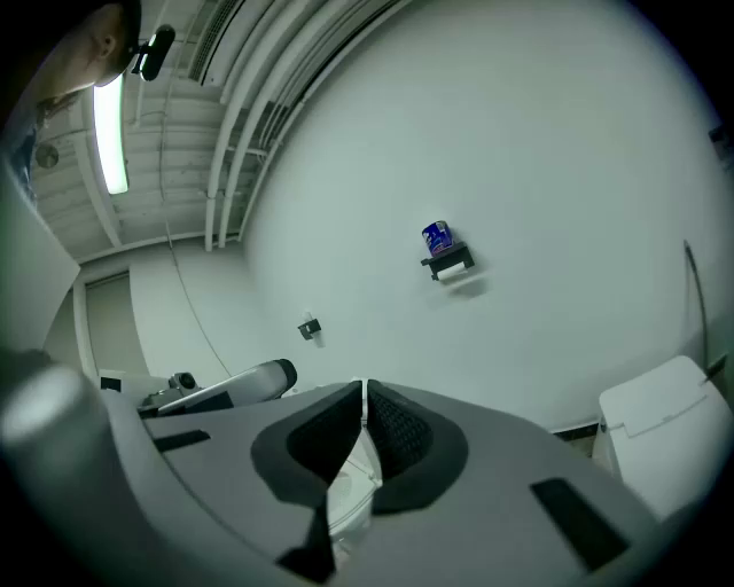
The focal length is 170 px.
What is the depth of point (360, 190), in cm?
83.1
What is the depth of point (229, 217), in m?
1.764
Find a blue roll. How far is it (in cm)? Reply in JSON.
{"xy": [436, 239], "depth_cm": 58.2}
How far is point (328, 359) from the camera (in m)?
1.390
